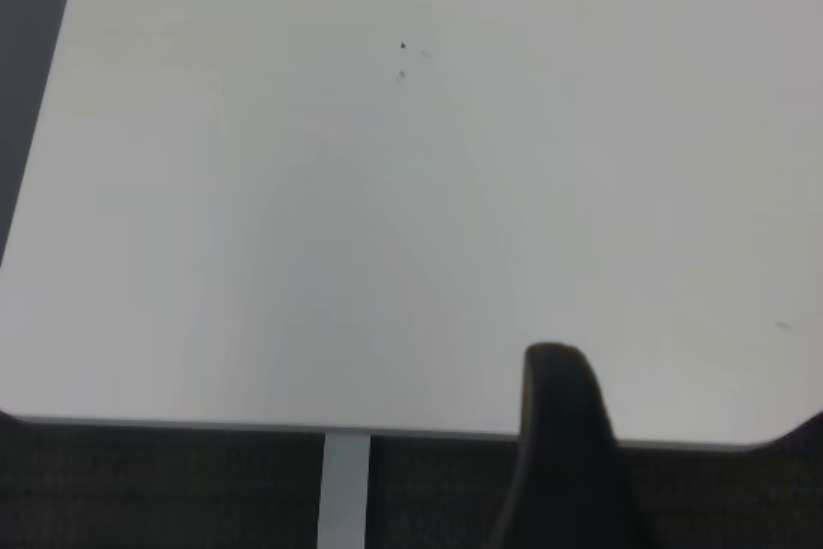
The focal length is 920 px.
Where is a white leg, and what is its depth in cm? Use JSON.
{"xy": [344, 488], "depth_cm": 134.1}
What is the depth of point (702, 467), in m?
1.31
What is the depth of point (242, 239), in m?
0.52
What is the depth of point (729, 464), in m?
1.31
